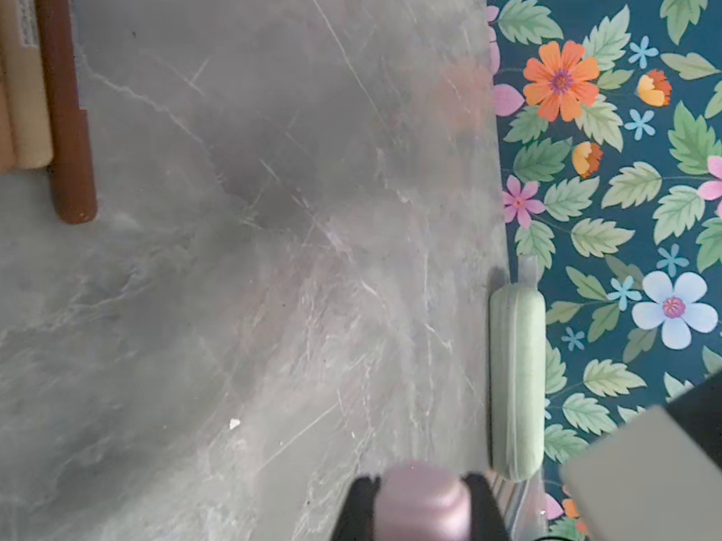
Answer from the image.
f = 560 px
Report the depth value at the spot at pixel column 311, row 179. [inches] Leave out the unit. 11.4
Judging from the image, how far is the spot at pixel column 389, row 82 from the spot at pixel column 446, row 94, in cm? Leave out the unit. 11.2
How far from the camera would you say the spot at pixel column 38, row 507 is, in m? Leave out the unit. 0.178
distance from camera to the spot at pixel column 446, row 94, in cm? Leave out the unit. 46.0
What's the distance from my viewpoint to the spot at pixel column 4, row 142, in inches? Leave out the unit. 6.0
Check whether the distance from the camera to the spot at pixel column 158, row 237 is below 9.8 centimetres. No
